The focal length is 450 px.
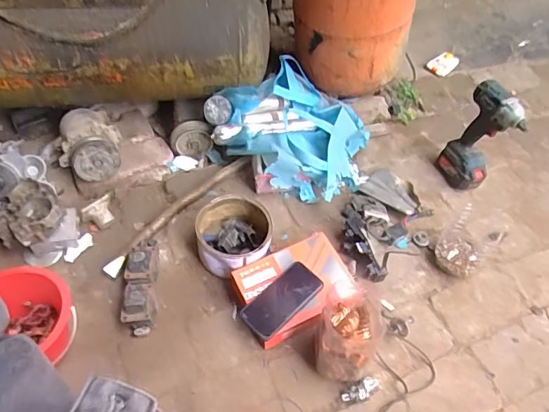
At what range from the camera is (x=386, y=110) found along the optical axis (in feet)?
4.25

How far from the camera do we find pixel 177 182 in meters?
1.09

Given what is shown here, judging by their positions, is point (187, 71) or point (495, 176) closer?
point (187, 71)

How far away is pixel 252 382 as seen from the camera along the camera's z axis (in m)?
0.81

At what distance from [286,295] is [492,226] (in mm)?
537

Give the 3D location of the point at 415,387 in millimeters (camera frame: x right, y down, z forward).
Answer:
(254, 327, 808)

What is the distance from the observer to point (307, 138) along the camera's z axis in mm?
1156

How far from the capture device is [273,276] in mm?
871

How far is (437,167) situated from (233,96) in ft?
1.82

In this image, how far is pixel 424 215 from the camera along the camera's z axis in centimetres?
104.7

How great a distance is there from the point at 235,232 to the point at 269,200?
0.535 feet

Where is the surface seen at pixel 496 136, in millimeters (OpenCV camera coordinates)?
(605, -189, 1216)

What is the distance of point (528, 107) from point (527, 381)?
0.86 meters

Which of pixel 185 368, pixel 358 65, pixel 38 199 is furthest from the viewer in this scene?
pixel 358 65

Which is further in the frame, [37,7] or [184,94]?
[184,94]

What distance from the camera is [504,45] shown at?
1491mm

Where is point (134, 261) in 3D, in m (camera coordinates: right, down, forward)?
(-0.273, 0.109, 0.871)

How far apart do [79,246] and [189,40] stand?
1.610 ft

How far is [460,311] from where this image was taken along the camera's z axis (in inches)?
35.59

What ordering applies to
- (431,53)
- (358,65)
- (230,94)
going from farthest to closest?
1. (431,53)
2. (358,65)
3. (230,94)

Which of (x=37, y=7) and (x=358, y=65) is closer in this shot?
(x=37, y=7)

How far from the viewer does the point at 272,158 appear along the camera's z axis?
99.9 cm

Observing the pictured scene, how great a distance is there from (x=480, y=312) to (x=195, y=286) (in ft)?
1.89
